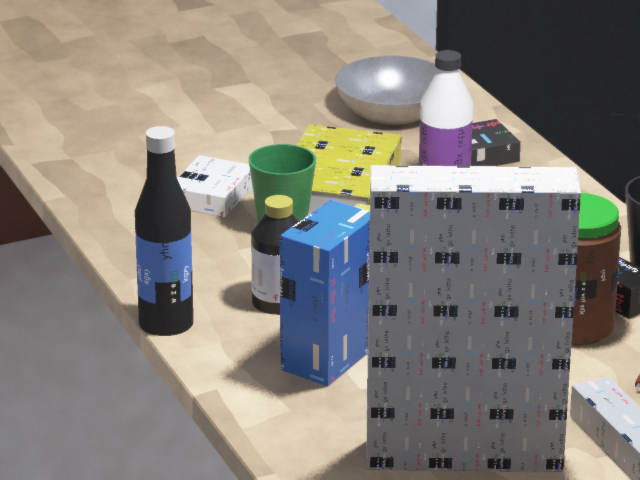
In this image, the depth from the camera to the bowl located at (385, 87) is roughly three hundred eleven centimetres.
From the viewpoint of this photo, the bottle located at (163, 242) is two hundred fifty-two centimetres away.
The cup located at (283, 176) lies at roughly two hundred seventy-one centimetres from the camera.
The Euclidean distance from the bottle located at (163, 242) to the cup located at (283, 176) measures twenty-four centimetres.
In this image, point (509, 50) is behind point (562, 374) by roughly one hundred sixty-four centimetres.
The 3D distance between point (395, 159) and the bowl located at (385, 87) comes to twenty-one centimetres.
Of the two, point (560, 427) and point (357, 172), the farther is point (357, 172).
